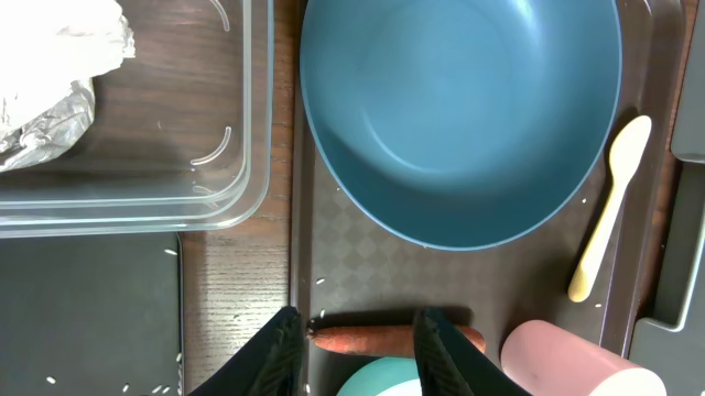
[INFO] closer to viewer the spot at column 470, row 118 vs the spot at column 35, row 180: the spot at column 35, row 180
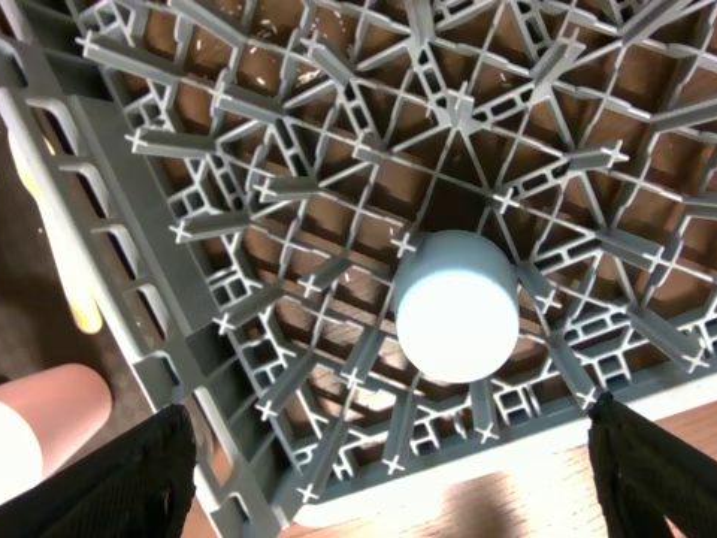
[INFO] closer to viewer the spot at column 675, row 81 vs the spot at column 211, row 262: the spot at column 675, row 81
